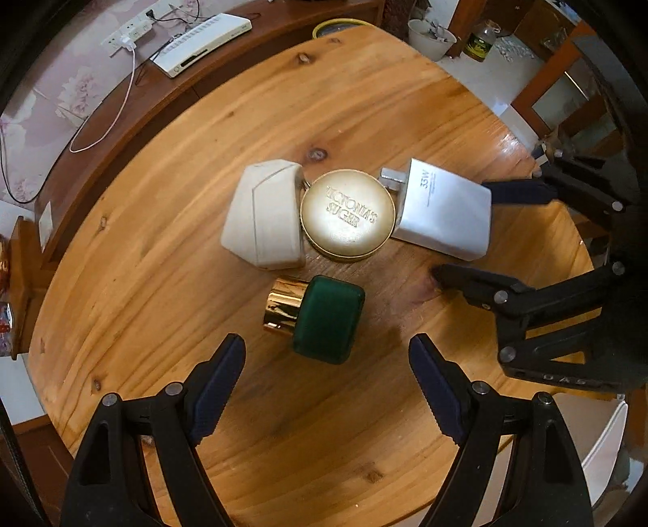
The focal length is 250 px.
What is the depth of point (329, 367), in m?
0.14
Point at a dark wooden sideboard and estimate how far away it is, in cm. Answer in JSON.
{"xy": [158, 110], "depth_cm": 50.3}
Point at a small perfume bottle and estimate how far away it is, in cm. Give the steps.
Position in the image: (320, 311)
Edges: (266, 302), (356, 327)
Apparent span = √((356 − 266)² + (327 − 302)²) = 93 px
Actual span ≈ 4.1 cm
Distance = focal length × actual span / apparent span = 250 × 4.1 / 93 = 11.0 cm
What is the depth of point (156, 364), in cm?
13.7
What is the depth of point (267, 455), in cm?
13.1
